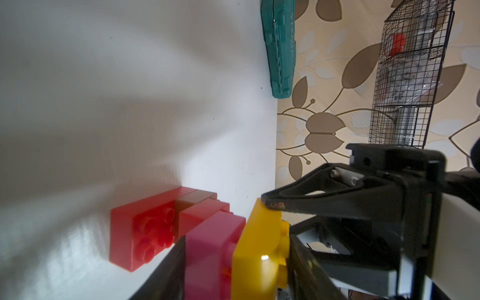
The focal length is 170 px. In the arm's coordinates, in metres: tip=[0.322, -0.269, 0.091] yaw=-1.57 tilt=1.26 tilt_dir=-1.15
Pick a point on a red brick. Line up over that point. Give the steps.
Red brick: pixel (140, 228)
Going straight down, the gripper lands at: (179, 230)
Gap right in the image: about -0.016 m
Gap up in the image: about 0.006 m
Image right, in the arm's axes = (cos(yaw), sin(yaw)) = (cos(-1.57), sin(-1.57)) = (0.001, -1.000)
Image up, in the arm's axes = (-sin(yaw), cos(yaw)) = (1.000, 0.001)
Move = gap right * image right + gap up * image up = -0.016 * (0.001, -1.000) + 0.006 * (1.000, 0.001) = (0.006, 0.016) m
New position = tip + move = (0.322, -0.269) + (0.006, 0.016) = (0.328, -0.253) m
Length of the move = sqrt(0.006^2 + 0.016^2) = 0.017 m
Lined up before moving (within 0.02 m)? 0.017 < 0.02, so yes
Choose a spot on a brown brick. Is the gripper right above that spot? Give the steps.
Brown brick: pixel (195, 198)
Going straight down, the gripper lands at: (179, 230)
Gap right in the image: about 0.022 m
Gap up in the image: about 0.012 m
Image right, in the arm's axes = (cos(yaw), sin(yaw)) = (cos(-1.57), sin(-1.57)) = (0.001, -1.000)
Image up, in the arm's axes = (-sin(yaw), cos(yaw)) = (1.000, 0.001)
Move = gap right * image right + gap up * image up = 0.022 * (0.001, -1.000) + 0.012 * (1.000, 0.001) = (0.012, -0.022) m
New position = tip + move = (0.322, -0.269) + (0.012, -0.022) = (0.334, -0.291) m
Length of the move = sqrt(0.012^2 + (-0.022)^2) = 0.025 m
Lined up (within 0.02 m)? 0.025 >= 0.02, so no
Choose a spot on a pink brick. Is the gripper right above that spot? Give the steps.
Pink brick: pixel (208, 257)
Going straight down, the gripper lands at: (179, 230)
Gap right in the image: about -0.022 m (measured in the arm's xy plane; from this camera angle, the point appears right of the landing spot)
Gap up in the image: about 0.005 m (measured in the arm's xy plane; from this camera angle, the point appears below the landing spot)
Image right, in the arm's axes = (cos(yaw), sin(yaw)) = (cos(-1.57), sin(-1.57)) = (0.001, -1.000)
Image up, in the arm's axes = (-sin(yaw), cos(yaw)) = (1.000, 0.001)
Move = gap right * image right + gap up * image up = -0.022 * (0.001, -1.000) + 0.005 * (1.000, 0.001) = (0.005, 0.022) m
New position = tip + move = (0.322, -0.269) + (0.005, 0.022) = (0.327, -0.247) m
Length of the move = sqrt(0.005^2 + 0.022^2) = 0.023 m
Lined up (within 0.02 m)? 0.023 >= 0.02, so no
